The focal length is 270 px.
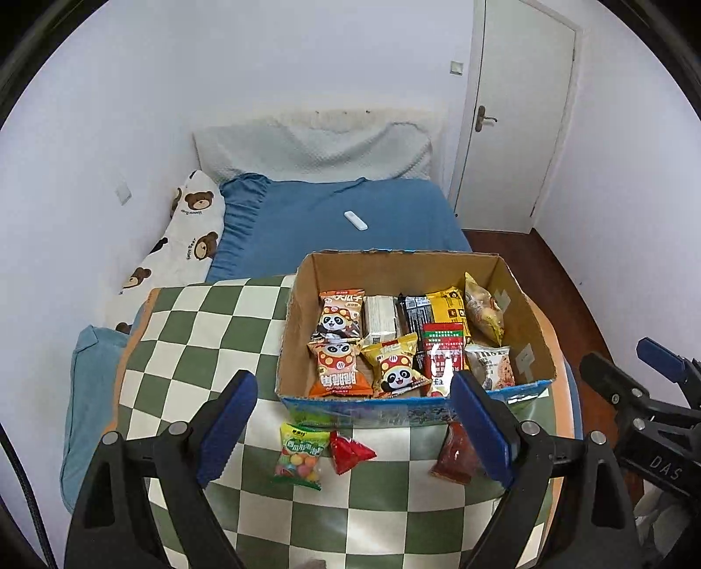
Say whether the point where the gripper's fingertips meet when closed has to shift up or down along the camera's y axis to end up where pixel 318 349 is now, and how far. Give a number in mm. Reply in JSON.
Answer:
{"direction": "down", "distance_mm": 41}

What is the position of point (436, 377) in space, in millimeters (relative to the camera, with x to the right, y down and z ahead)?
(117, 111, 348)

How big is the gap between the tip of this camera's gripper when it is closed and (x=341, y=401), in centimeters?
13.9

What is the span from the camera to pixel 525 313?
1.115 ft

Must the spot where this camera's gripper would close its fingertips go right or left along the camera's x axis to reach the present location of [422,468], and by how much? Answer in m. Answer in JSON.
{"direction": "right", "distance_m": 0.093}

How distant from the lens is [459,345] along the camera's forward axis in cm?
36.0

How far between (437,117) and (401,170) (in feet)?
1.381

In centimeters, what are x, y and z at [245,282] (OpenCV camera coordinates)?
(-21.7, -2.7, 51.9)

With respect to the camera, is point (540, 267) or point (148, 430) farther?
point (540, 267)

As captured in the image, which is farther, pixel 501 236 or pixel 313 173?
pixel 501 236

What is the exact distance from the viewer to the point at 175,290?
51.2 cm

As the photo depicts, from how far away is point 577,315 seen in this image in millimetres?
1442

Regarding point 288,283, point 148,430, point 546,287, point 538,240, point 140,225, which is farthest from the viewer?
point 538,240

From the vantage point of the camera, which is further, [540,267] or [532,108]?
[540,267]

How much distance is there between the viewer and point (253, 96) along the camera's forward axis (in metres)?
1.155

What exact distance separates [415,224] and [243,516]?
126.2 cm

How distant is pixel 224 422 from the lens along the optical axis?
3.03 inches

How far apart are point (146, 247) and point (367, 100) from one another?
140.3 centimetres

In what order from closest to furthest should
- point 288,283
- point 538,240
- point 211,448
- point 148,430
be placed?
point 211,448
point 148,430
point 288,283
point 538,240

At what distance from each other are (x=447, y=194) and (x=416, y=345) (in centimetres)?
169.0

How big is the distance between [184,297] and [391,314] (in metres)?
0.423

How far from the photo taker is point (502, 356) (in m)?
0.341

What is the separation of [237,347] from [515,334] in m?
0.449

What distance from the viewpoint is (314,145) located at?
1379mm

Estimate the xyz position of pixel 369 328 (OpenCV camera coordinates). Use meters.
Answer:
(0.027, 0.049, 0.414)

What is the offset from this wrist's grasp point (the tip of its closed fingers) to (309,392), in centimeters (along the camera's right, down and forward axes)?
(-5.7, 9.8, 22.2)

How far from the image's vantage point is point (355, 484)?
29.3cm
